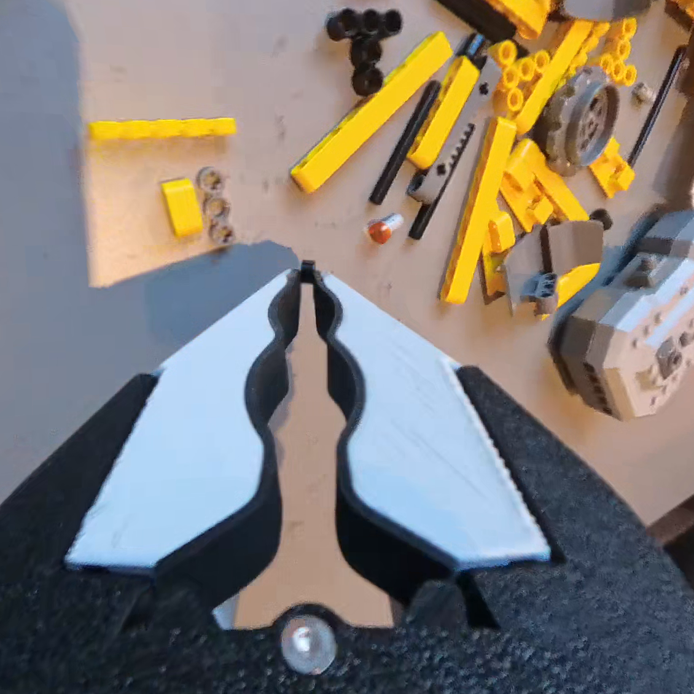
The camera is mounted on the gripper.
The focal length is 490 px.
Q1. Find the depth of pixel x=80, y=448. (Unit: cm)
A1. 7.7

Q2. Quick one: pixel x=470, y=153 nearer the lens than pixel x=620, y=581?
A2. no

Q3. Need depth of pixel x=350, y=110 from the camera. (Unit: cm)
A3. 16.1

